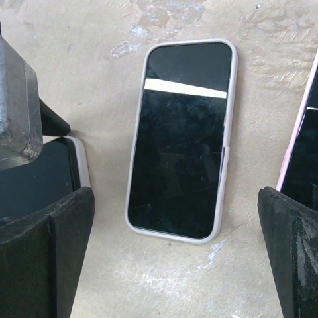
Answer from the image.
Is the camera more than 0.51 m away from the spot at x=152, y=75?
No
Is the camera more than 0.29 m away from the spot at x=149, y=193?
No
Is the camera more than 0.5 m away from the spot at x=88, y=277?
No
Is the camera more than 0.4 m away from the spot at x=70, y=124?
No
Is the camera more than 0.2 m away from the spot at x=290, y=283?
No
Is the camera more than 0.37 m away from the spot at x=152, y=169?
No
